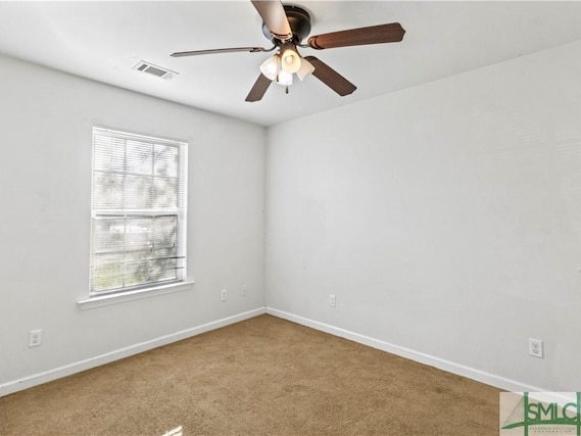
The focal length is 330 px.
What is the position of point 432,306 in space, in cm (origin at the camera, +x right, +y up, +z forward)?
(124, -78, 292)

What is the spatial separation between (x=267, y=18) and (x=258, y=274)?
3.21 meters

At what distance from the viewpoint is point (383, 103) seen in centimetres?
320

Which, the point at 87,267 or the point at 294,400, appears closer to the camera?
the point at 294,400

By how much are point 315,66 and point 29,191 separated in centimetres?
230

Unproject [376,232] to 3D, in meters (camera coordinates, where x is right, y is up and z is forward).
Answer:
(0.84, -0.14, 3.27)

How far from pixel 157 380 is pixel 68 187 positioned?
1.72 meters

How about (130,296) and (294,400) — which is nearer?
(294,400)

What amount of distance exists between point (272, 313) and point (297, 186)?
1684 mm

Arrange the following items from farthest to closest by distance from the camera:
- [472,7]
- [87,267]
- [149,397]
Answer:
1. [87,267]
2. [149,397]
3. [472,7]

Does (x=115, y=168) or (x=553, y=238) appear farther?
(x=115, y=168)

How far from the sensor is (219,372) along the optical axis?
106 inches

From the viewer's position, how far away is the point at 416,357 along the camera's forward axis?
2.99 meters

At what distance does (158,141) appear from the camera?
326 centimetres

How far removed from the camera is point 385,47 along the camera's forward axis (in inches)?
90.1

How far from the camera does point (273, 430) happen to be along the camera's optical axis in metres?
2.00

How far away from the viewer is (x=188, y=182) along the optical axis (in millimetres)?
3470

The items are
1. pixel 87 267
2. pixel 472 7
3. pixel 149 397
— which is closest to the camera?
pixel 472 7

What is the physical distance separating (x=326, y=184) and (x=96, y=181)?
7.50ft

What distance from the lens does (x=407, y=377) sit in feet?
8.82

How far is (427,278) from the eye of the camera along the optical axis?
2.95 m

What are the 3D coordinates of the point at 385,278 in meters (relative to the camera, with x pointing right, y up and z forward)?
(0.92, -0.58, 3.21)

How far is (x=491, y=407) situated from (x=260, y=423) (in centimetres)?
157
